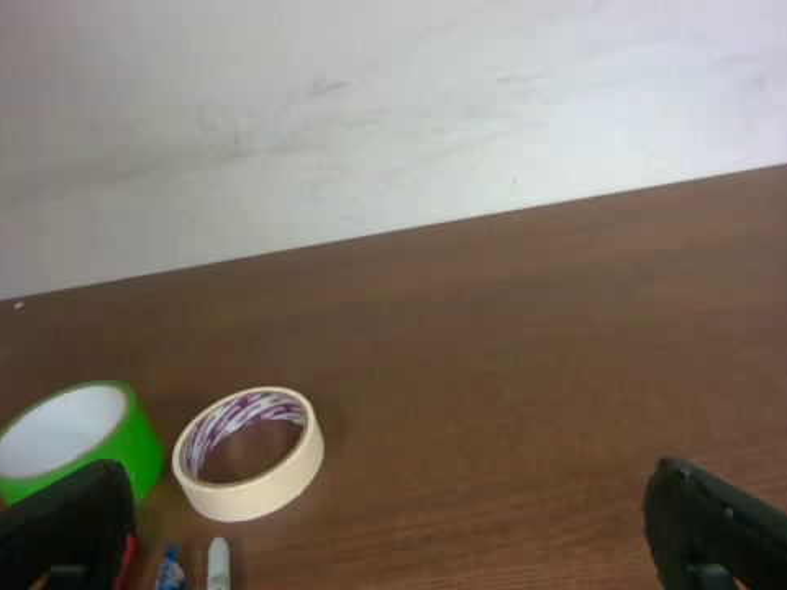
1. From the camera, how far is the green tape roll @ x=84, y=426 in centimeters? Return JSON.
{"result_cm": 36.0}
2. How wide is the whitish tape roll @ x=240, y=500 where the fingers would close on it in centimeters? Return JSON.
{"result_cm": 8.4}
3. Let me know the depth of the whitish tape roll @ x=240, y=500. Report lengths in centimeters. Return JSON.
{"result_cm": 29.8}
